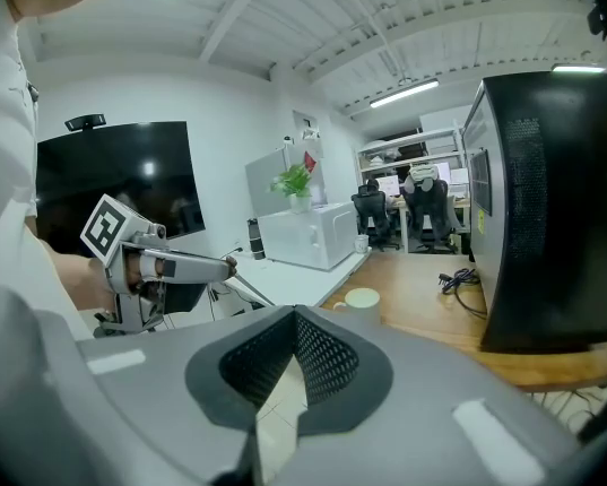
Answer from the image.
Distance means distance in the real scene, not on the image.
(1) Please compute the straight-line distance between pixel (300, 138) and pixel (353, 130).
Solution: 205.5 cm
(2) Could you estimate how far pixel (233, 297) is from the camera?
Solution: 147.1 cm
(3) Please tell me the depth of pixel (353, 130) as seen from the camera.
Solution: 311.6 cm
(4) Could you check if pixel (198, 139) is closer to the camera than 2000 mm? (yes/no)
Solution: yes
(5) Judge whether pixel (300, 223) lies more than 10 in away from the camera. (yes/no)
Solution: yes
